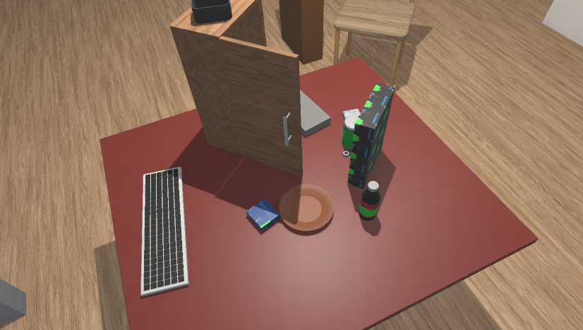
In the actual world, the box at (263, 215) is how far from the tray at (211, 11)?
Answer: Roughly 60.1 cm in a straight line.
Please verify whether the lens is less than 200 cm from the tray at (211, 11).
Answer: yes
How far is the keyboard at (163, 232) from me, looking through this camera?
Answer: Approximately 112.9 cm.
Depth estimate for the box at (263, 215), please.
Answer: Close to 114.0 cm.
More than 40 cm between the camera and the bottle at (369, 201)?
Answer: yes
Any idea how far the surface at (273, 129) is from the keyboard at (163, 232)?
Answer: Best guess: 46.4 cm.
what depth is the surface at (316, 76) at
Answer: 159.5 cm, roughly.
